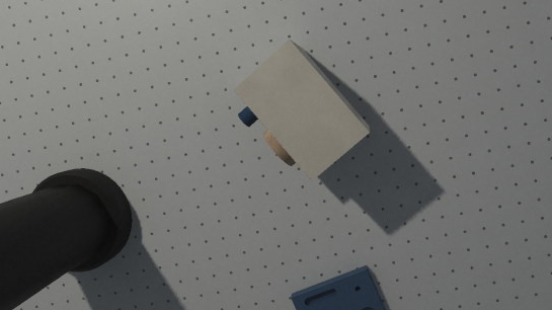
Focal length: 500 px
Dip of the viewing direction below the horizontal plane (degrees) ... 77
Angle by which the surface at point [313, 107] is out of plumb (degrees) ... 90
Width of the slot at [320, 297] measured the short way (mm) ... 8
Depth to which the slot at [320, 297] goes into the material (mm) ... 4
